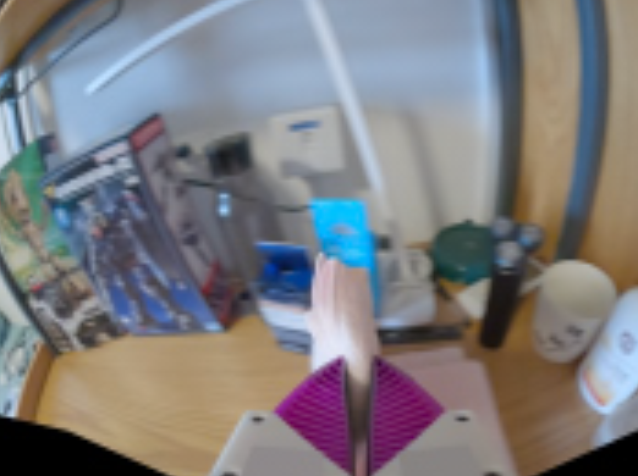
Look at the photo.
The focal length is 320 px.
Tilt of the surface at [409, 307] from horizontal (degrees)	13
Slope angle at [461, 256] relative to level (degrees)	1
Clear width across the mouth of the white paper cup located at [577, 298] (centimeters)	9
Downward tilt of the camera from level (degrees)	33
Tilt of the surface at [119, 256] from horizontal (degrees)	87
